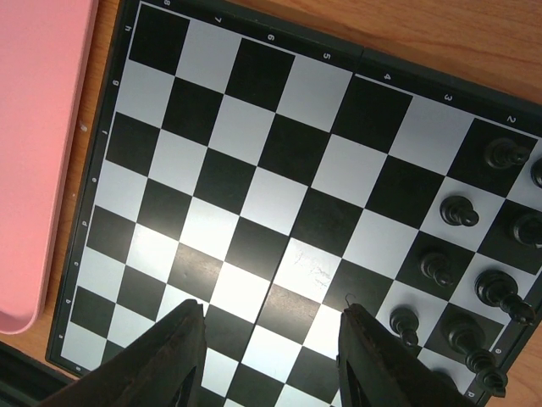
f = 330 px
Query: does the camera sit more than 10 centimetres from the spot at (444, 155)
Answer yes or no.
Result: yes
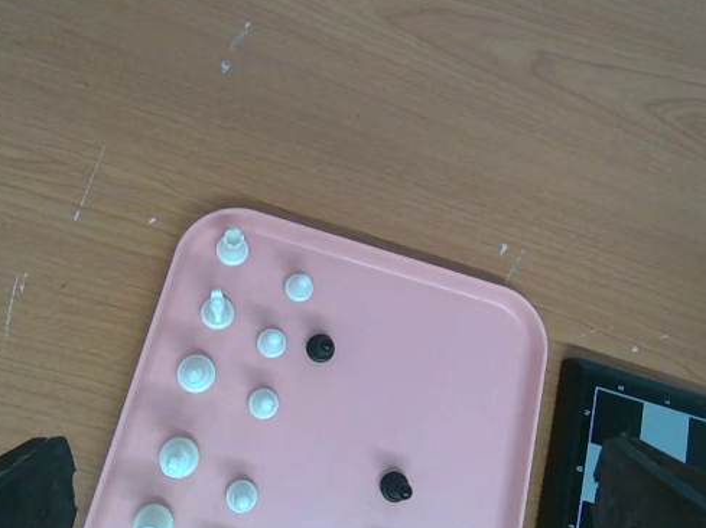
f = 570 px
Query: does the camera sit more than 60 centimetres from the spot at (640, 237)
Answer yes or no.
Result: no
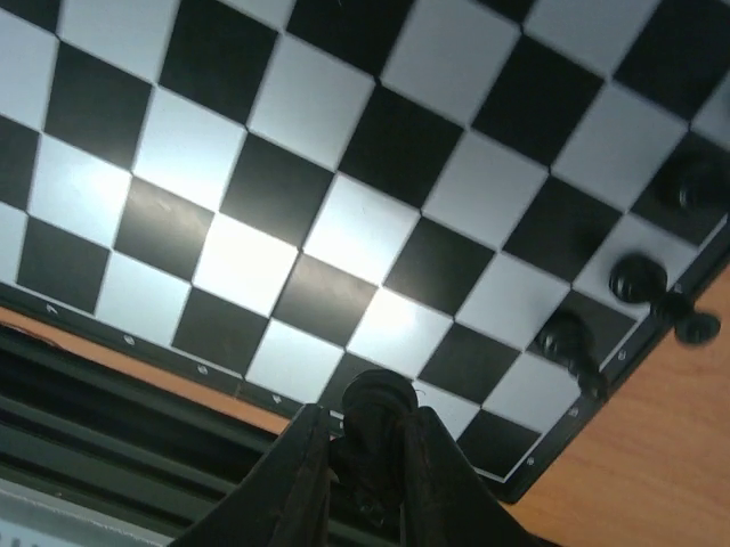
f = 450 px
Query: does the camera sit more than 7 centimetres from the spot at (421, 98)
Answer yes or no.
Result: yes
